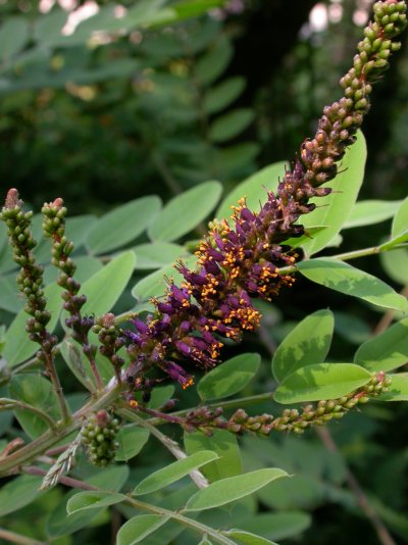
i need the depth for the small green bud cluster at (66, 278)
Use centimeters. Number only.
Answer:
34.6
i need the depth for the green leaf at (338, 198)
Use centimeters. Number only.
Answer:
38.6
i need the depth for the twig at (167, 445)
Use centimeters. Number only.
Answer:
36.1
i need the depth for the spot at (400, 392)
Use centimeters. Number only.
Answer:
36.3
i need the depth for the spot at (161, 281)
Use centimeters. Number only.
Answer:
38.9
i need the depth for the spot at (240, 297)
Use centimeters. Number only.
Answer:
34.4
